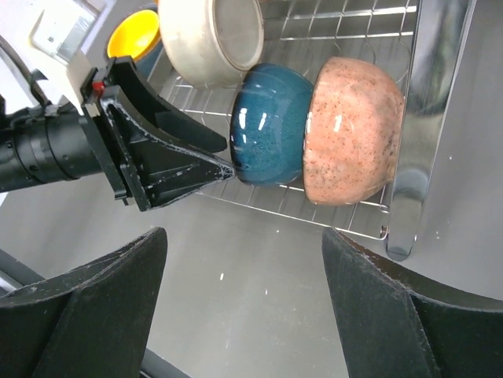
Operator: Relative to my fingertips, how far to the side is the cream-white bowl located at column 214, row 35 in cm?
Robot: left 3.5 cm
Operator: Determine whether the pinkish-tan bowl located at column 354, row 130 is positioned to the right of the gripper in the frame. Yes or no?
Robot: yes
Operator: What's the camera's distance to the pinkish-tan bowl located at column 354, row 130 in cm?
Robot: 21.4 cm
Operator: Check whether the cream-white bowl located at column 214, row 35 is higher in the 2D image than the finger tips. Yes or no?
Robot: yes
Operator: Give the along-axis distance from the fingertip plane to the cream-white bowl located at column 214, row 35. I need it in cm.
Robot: 25.6 cm
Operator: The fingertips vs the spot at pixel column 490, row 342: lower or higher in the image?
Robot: higher
